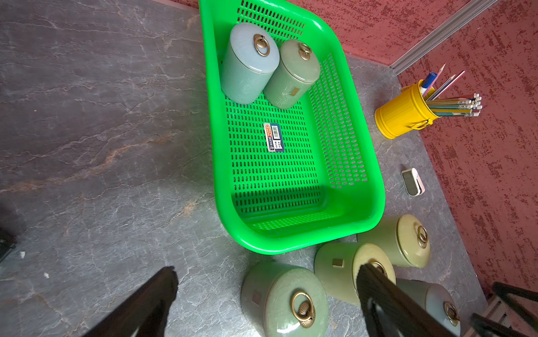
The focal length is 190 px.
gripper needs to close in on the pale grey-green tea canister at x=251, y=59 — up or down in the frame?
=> up
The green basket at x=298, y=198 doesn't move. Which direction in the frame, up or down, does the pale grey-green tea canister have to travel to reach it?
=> down
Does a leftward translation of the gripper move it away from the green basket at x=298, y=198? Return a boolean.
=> true
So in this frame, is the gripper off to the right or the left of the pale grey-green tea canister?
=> right
